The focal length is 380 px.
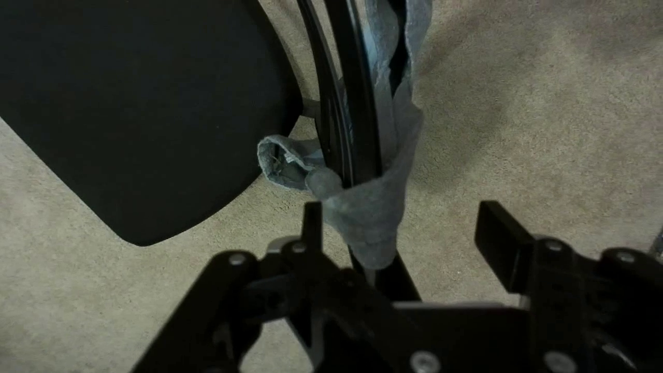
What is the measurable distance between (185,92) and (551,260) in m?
0.541

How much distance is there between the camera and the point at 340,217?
16.3 centimetres

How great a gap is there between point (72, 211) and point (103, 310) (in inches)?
16.39

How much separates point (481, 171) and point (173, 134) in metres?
0.840

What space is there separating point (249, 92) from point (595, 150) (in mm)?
962

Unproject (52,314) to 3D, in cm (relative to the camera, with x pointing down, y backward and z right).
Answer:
(48.0, -143.5, -106.5)

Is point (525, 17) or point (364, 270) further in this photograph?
point (525, 17)

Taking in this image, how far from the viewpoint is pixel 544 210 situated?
1.119 m

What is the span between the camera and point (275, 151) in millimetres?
464

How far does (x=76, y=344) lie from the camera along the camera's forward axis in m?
1.498

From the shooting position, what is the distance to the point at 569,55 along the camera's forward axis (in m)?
0.937

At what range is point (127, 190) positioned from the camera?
0.624m

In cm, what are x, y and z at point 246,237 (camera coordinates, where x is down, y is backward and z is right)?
(16.2, -123.4, -28.4)

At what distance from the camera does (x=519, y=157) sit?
105.9cm

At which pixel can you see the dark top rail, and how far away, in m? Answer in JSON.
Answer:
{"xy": [357, 119], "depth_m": 0.155}

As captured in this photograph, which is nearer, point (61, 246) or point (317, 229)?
point (317, 229)

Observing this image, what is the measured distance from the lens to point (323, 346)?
101 mm

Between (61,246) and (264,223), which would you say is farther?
(61,246)
